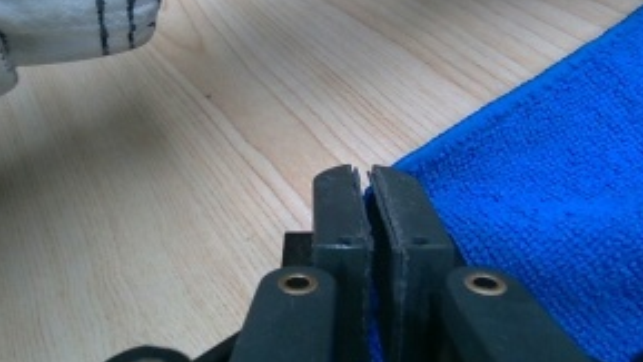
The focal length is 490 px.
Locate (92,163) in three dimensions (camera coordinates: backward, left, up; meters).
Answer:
(-0.177, 0.084, 0.007)

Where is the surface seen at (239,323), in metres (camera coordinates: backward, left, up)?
(-0.133, 0.023, -0.039)

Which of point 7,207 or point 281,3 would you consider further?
point 281,3

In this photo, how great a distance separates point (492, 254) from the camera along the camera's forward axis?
0.379 feet

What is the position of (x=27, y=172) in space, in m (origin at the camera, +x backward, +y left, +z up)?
(-0.181, 0.110, 0.003)

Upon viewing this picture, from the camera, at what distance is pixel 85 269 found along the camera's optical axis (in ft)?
0.498

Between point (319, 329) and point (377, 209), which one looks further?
point (377, 209)

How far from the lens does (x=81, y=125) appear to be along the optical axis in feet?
0.622

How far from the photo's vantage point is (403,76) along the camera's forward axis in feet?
0.567

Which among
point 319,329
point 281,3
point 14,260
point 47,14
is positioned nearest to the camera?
point 319,329

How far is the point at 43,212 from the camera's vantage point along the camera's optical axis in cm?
16.8

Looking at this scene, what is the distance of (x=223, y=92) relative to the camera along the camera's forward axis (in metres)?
0.185

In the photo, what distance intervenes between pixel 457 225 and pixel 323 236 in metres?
0.064

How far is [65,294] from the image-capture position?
148 mm

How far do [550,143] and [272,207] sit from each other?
0.088 m

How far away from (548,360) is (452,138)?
106 mm

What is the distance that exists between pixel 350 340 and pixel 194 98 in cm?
13.3

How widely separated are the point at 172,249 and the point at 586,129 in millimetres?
132

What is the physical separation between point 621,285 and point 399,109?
0.083 metres

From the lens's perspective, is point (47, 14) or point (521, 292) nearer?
point (521, 292)

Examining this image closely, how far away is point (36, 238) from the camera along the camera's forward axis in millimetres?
162

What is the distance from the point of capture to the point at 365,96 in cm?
17.1

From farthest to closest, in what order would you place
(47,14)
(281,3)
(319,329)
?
(281,3), (47,14), (319,329)
